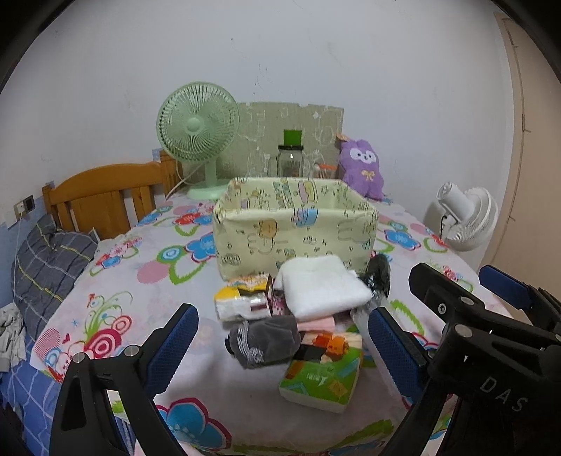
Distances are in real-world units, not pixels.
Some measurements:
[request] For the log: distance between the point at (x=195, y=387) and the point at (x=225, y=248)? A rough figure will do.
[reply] 15 centimetres
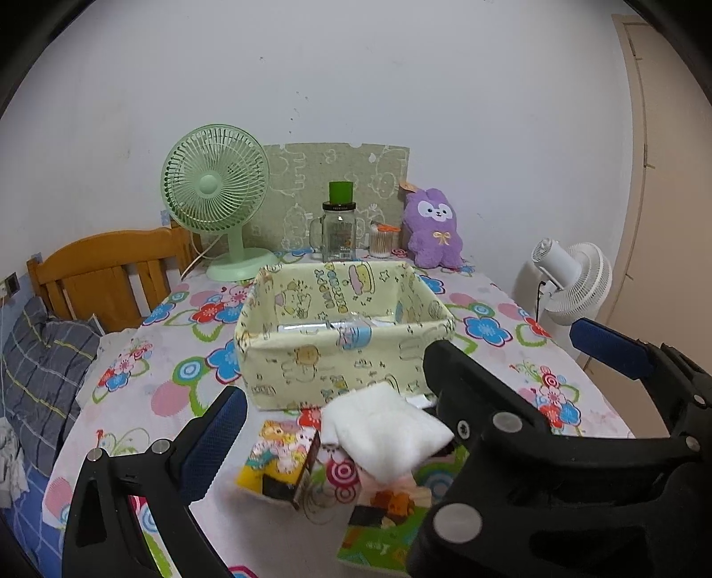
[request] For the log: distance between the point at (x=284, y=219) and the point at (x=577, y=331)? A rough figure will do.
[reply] 68 centimetres
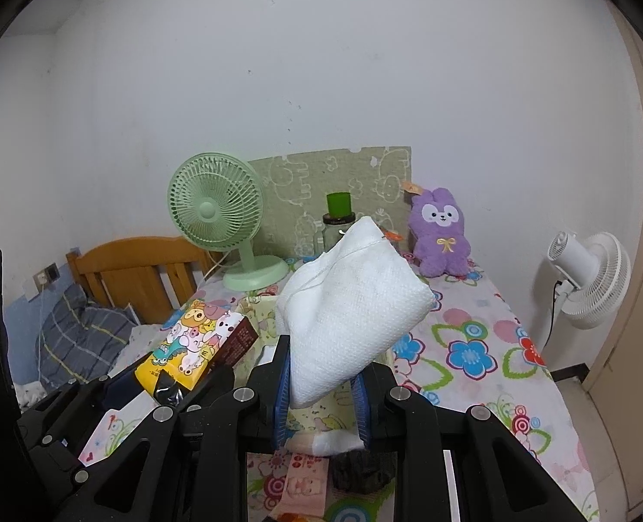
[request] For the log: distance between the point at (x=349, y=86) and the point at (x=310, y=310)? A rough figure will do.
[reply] 64 centimetres
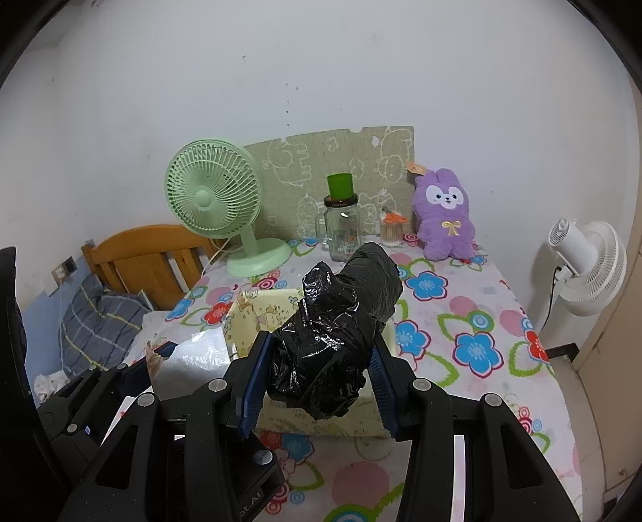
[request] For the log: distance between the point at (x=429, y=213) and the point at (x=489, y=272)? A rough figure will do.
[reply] 19 centimetres
